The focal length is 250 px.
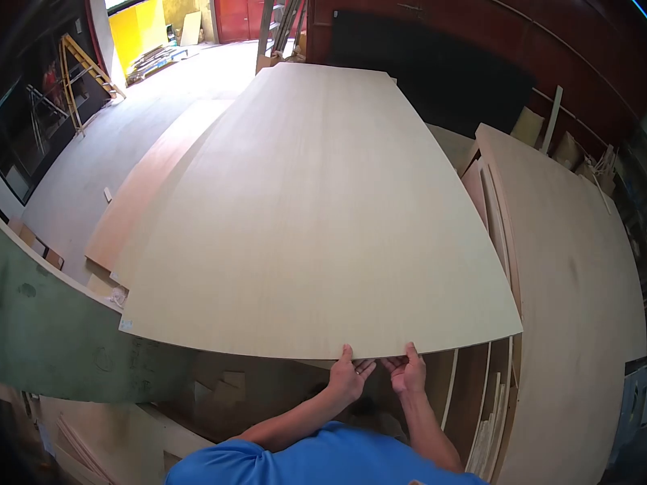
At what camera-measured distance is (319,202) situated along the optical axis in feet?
2.604

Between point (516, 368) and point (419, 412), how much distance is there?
530mm

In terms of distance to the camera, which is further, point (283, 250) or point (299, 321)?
point (283, 250)

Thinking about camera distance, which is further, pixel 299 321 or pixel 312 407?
pixel 299 321

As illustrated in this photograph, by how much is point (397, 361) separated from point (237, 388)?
1.195 meters

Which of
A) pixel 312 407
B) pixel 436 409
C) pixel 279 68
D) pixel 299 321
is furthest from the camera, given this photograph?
pixel 279 68

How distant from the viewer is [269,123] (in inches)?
45.65

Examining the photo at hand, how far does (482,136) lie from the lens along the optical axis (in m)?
1.289

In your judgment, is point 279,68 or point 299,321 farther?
point 279,68

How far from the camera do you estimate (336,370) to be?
459mm

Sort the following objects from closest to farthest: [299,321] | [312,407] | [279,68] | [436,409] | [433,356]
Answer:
[312,407] → [299,321] → [436,409] → [433,356] → [279,68]

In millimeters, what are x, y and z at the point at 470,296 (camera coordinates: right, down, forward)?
(402, 152, 586)

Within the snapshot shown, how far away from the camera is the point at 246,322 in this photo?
0.570 meters

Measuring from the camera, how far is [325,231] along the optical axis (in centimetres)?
72.3

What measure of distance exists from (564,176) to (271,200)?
6.801 ft

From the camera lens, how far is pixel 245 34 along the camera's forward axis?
539.5 cm

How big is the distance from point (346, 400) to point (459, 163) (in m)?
2.129

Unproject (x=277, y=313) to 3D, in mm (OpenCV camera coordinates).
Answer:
(-114, 173, 586)

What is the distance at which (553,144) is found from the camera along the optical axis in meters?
1.995

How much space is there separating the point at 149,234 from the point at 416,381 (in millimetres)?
1001

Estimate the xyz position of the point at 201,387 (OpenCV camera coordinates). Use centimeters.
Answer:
(-76.9, 89.2, 121.2)

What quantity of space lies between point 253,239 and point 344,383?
18.32 inches

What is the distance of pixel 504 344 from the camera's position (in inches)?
26.02
